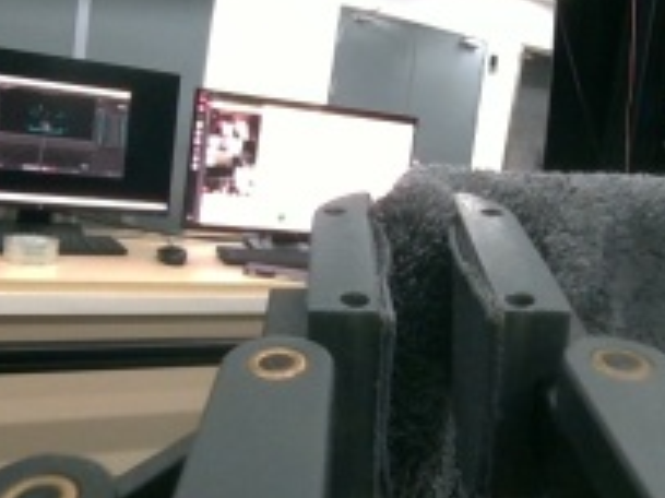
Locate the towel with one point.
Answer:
653,312
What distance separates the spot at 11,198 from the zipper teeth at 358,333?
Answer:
Not in this picture
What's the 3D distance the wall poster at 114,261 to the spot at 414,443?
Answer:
Not in frame
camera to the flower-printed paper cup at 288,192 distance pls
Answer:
Not found
